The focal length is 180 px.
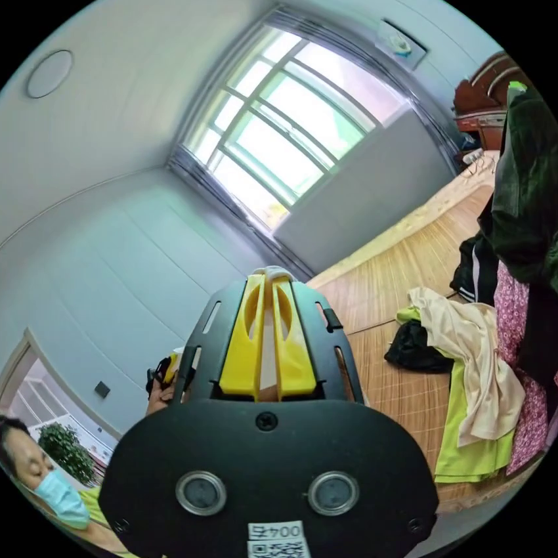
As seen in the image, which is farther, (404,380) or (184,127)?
(184,127)

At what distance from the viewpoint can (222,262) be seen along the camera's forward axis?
2.172m

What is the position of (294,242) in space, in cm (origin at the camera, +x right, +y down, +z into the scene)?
(20.9, -48.9, 242.8)

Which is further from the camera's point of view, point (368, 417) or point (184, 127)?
point (184, 127)

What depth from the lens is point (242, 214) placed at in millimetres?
2485

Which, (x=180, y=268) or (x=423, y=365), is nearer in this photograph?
(x=423, y=365)

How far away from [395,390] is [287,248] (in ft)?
7.316

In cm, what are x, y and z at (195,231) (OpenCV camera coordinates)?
(-103.6, -60.1, 210.6)

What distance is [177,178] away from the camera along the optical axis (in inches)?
91.38

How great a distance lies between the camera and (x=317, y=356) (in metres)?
0.069

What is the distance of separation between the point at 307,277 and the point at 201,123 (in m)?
2.709

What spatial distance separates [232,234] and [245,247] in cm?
27.8

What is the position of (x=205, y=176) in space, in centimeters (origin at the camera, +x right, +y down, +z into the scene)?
(-105.9, -150.3, 231.7)

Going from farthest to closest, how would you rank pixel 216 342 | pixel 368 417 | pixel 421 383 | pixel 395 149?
1. pixel 395 149
2. pixel 421 383
3. pixel 216 342
4. pixel 368 417

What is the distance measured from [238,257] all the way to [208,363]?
237.8 centimetres

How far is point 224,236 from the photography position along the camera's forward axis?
2.379 m

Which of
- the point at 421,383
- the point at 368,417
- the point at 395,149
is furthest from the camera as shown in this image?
the point at 395,149

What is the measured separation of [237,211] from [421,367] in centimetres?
262.4

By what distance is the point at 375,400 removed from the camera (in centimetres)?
52.2

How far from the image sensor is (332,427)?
0.042 metres

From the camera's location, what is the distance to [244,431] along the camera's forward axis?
0.134ft

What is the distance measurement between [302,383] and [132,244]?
2.079 m

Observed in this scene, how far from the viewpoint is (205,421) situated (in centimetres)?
4.2
